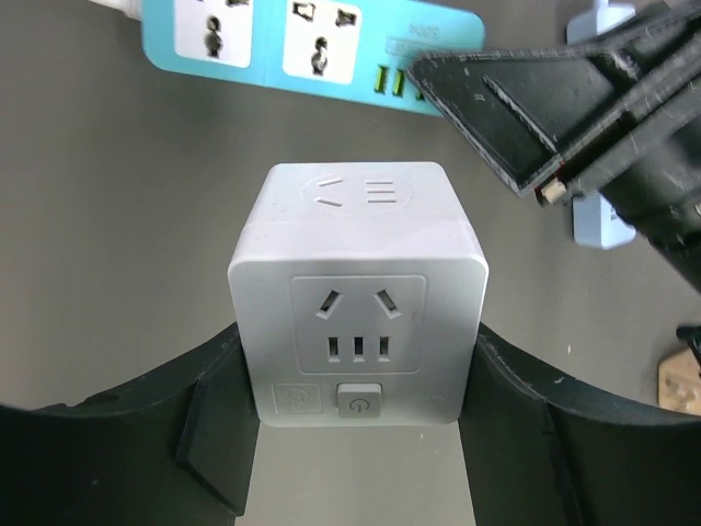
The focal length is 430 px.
Input: If the lens is focused on the white plastic cube socket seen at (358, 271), should I tell the photographer to turn the focus farther or nearer to sharpen the teal power strip?
Output: Farther
Input: Which would a tape measure from the camera show a bigger reading for, the teal power strip or the white plastic cube socket?
Output: The teal power strip
Input: Treated as a south-up map, would the teal power strip lie to the south of the white plastic cube socket?
Output: Yes
